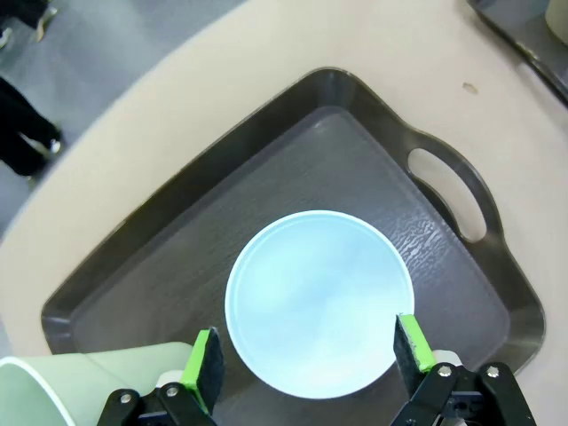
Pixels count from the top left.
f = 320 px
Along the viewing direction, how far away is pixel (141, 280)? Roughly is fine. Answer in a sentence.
The camera is 27 cm from pixel (141, 280).
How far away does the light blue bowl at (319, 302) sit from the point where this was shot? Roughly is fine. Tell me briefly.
About 19 cm.
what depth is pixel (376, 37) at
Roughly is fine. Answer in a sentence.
I'd estimate 27 cm.
